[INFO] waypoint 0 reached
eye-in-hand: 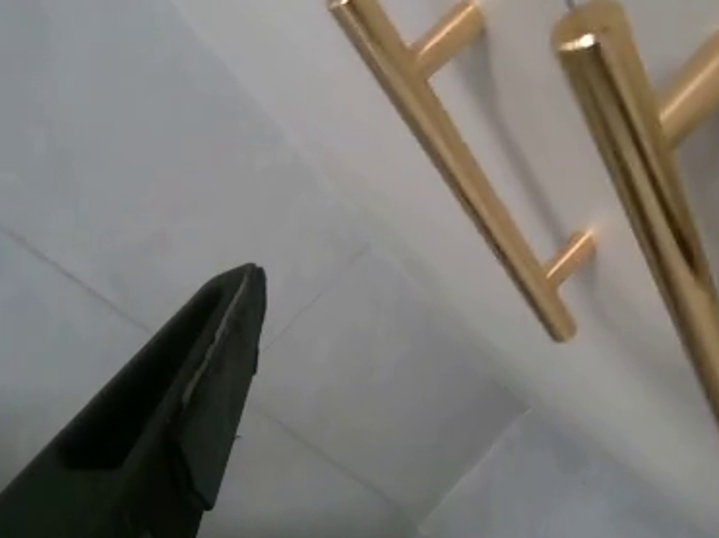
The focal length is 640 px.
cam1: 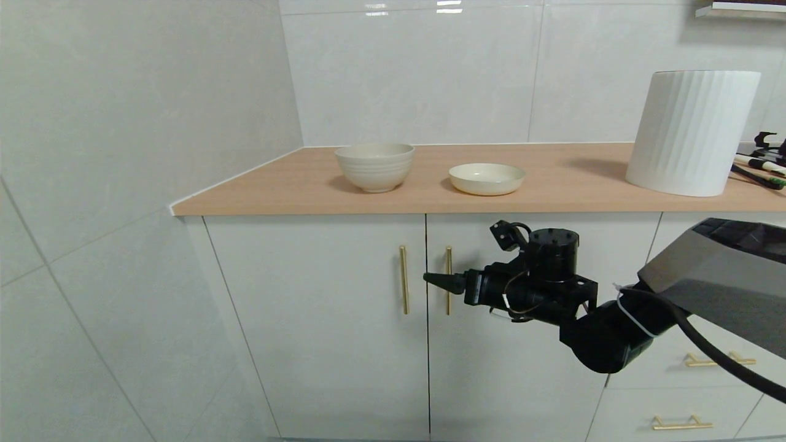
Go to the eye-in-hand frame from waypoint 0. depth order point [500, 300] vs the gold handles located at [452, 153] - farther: Point [500, 300].
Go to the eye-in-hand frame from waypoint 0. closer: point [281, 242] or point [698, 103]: Point [698, 103].
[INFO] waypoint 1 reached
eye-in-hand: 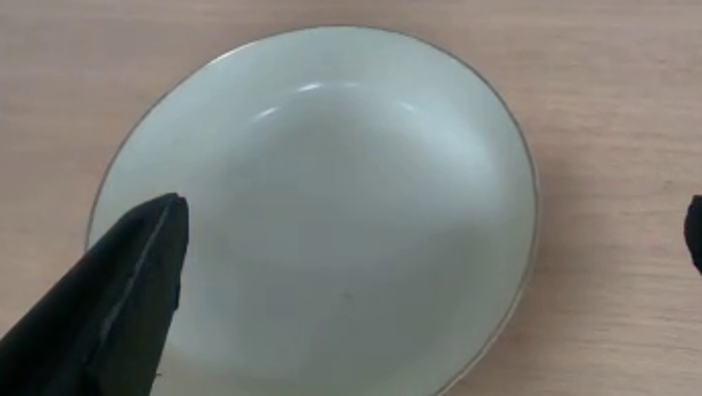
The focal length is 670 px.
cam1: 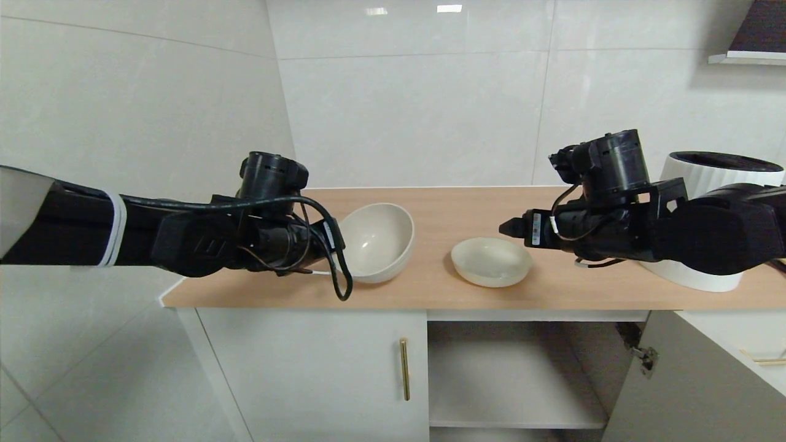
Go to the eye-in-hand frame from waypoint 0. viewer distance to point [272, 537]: 77.1 centimeters.
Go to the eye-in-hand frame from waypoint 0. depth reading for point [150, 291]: 59.5 centimeters.
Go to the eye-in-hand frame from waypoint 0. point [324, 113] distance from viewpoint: 41.8 centimeters.
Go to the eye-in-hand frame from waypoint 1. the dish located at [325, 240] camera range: 24.8 centimeters.
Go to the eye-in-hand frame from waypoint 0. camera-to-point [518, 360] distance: 55.3 centimeters.
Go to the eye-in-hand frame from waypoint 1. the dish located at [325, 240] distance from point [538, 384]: 9.1 centimeters.
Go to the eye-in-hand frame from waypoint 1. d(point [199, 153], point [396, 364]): 11.6 centimeters.
